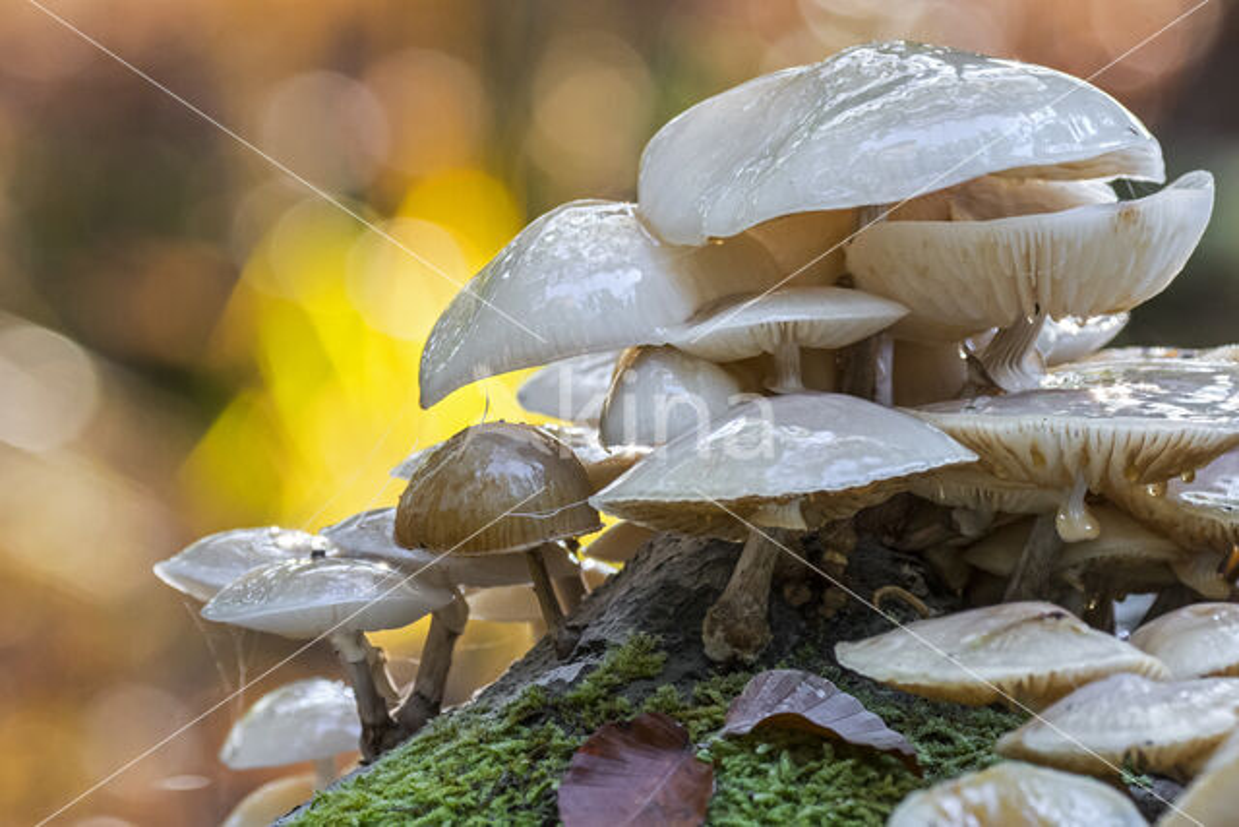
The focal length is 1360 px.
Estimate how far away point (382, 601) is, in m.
0.24
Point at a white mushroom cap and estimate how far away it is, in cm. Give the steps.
Location: (879, 136)
Edge pixels: (643, 167), (1123, 109)
Span in the image = √((1123 − 643)² + (167 − 109)²) = 483 px
Actual span ≈ 7.0 cm
Depth = focal length × actual span ÷ span in the image = 1360 × 7.0 ÷ 483 = 19.7 cm
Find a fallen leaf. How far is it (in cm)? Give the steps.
Location: (814, 713)
Edge pixels: (740, 694), (914, 748)
Span in the image = √((914 − 740)² + (748 − 694)²) = 182 px
Actual span ≈ 2.5 cm
Depth = focal length × actual span ÷ span in the image = 1360 × 2.5 ÷ 182 = 18.7 cm
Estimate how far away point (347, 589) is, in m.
0.24
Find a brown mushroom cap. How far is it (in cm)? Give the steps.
Location: (994, 657)
Edge pixels: (839, 657), (1156, 661)
Span in the image = √((1156 − 839)² + (661 − 657)²) = 317 px
Actual span ≈ 3.9 cm
Depth = focal length × actual span ÷ span in the image = 1360 × 3.9 ÷ 317 = 16.7 cm
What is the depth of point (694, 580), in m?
0.23
